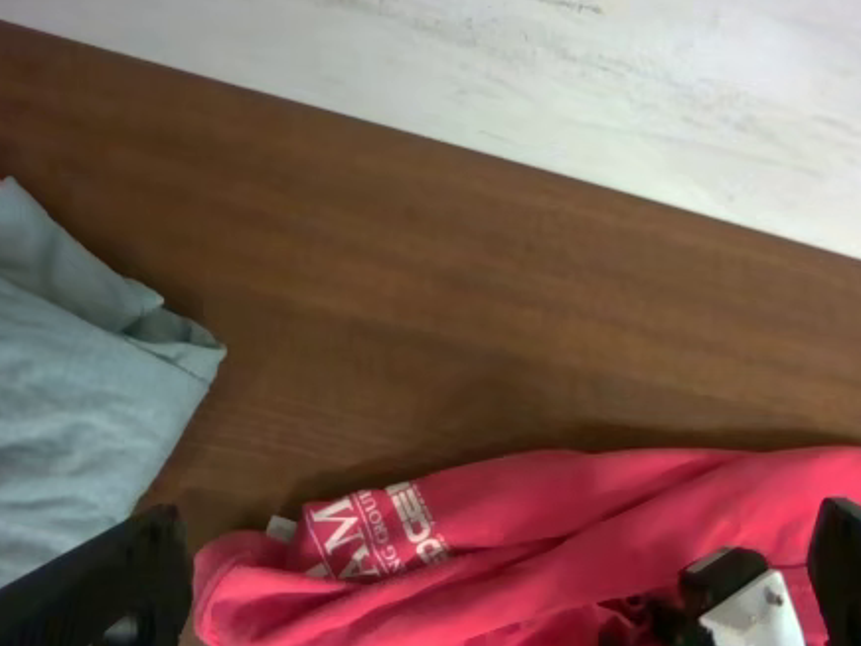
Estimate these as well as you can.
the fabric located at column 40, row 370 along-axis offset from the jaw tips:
193 millimetres
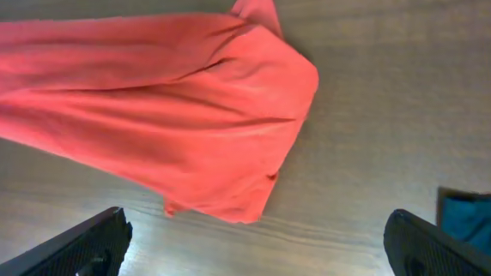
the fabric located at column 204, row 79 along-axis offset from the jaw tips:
295 millimetres
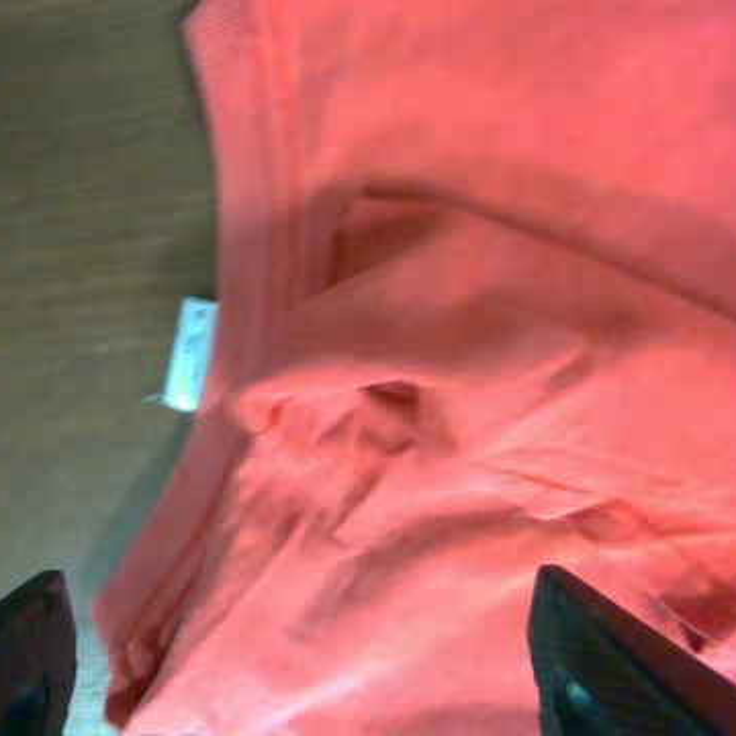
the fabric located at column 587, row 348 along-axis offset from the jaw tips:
89 millimetres
